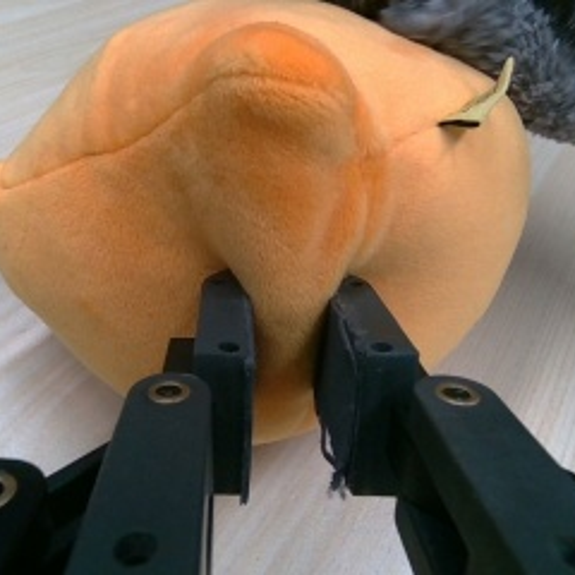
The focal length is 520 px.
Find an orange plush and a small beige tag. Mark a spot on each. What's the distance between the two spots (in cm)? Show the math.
Orange plush: pixel (238, 149), depth: about 8.2 cm
Small beige tag: pixel (468, 118), depth: about 9.8 cm
Difference across the image: about 4.5 cm
Depth difference = 9.8 - 8.2 = 1.6 cm
Straight-line distance = sqrt(difference across the image^2 + depth difference^2) = sqrt(4.5^2 + 1.6^2) = 4.8 cm
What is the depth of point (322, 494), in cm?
14.9
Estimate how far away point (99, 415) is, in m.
0.15
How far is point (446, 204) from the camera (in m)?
0.10
